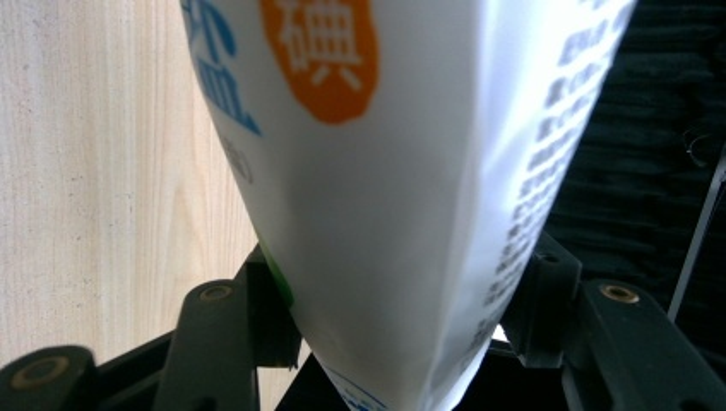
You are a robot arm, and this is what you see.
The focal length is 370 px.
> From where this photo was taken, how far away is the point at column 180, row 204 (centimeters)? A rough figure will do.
Estimated at 22 cm.
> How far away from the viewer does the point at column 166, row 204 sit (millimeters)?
I'd estimate 208 mm.
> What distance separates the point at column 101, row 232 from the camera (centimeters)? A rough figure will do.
It's roughly 17 cm from the lens.
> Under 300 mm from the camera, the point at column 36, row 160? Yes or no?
yes
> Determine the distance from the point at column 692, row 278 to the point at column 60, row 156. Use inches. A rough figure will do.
It's about 76 in.
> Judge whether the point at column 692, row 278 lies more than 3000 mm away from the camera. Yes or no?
no
